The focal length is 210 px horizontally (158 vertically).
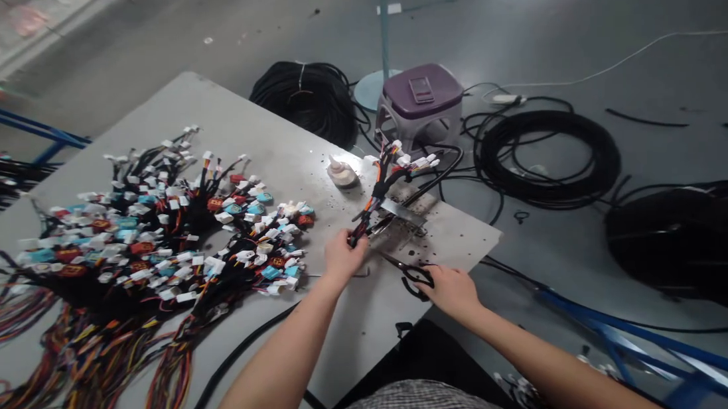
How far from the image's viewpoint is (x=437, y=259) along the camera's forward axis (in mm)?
465

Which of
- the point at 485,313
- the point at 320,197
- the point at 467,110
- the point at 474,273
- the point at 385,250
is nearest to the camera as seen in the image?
the point at 485,313

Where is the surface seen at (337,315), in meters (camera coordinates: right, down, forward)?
(-0.061, 0.333, 0.453)

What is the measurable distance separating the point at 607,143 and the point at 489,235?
1403 mm

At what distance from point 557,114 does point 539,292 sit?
4.342 ft

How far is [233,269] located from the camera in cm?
46.0

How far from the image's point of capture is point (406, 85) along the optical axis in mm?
926

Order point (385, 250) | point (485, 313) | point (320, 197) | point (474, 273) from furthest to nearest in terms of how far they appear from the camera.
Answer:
1. point (474, 273)
2. point (320, 197)
3. point (385, 250)
4. point (485, 313)

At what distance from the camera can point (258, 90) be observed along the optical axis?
4.353ft

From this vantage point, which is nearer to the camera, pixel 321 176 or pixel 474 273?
pixel 321 176

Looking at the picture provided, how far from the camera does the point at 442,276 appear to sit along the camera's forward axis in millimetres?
385

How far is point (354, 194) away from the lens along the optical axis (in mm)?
532

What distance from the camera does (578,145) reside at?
4.054 feet

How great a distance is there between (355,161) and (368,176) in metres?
0.070

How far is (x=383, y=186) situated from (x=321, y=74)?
1.328m

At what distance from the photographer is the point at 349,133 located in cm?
139.2

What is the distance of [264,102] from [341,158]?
1.169 m

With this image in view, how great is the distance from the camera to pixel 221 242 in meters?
0.544

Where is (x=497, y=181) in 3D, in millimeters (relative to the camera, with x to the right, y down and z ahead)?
(788, -177, 1257)

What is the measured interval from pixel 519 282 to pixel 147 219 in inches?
63.21

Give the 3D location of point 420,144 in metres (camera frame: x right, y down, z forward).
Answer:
(0.322, -0.456, 1.240)

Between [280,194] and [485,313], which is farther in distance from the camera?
[280,194]

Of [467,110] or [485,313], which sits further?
[467,110]
